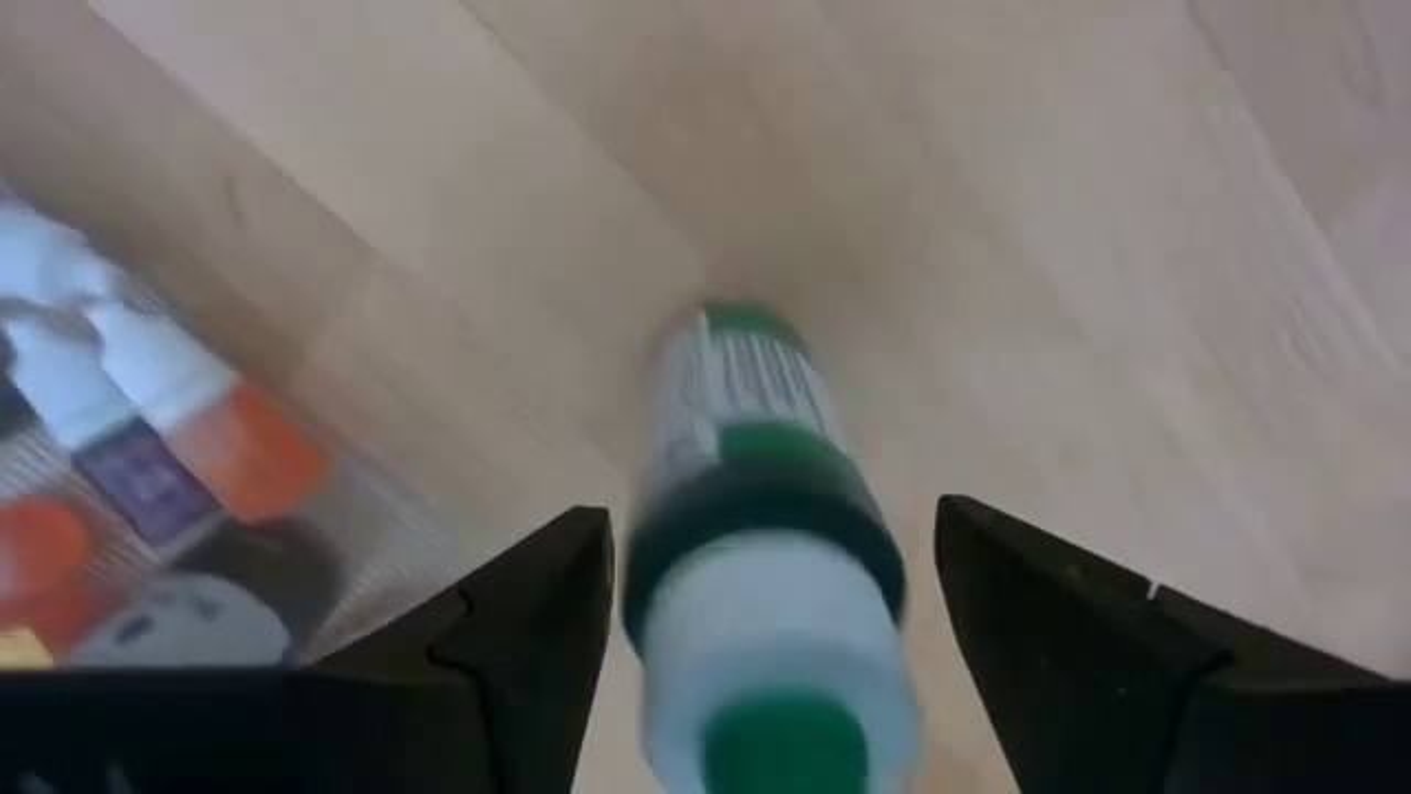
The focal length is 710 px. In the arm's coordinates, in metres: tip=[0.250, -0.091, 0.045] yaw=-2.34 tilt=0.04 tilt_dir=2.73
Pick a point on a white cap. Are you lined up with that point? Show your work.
White cap: at (80, 406)
Where the gripper would land: (761, 418)
Gap right in the picture ≈ -0.132 m
Gap up in the picture ≈ 0.006 m
Picture right, in the arm's axes = (cos(yaw), sin(yaw)) = (cos(-2.34), sin(-2.34)) = (-0.696, -0.718)
Picture up, in the arm's axes = (-sin(yaw), cos(yaw)) = (0.718, -0.696)
Move = gap right · picture right + gap up · picture up = -0.132 · (-0.696, -0.718) + 0.006 · (0.718, -0.696) = (0.096, 0.091) m
Target = tip + move = (0.250, -0.091) + (0.096, 0.091) = (0.346, 0.000) m
Distance to move = √(0.096² + 0.091²) = 0.132 m
Lined up (within 0.02 m)? 0.132 ≥ 0.02, so no
